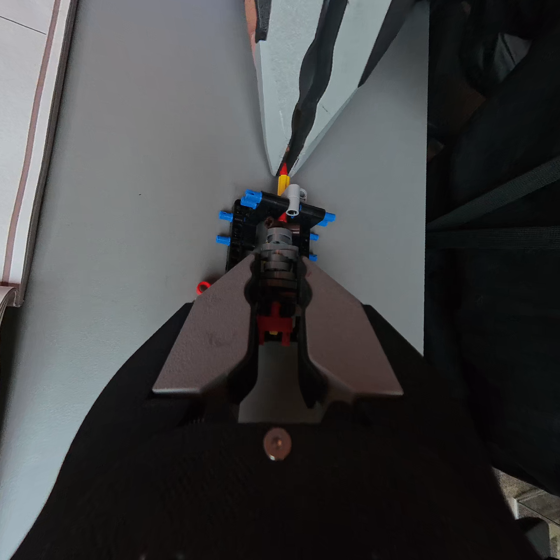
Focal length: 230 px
1. How far from the camera would you say the spot at (203, 276) is in millimeters? Digits only.
145
2. How far from the camera would you say the spot at (4, 521) is in millimeters? Digits only.
100
3. How far from the camera would you say the spot at (508, 88) is in millimeters? Digits only.
207
4. How far from the camera would you say the spot at (402, 9) is in millimeters? Digits only.
123
5. How far from the camera would you say the spot at (172, 134) is in millimeters? Digits only.
147
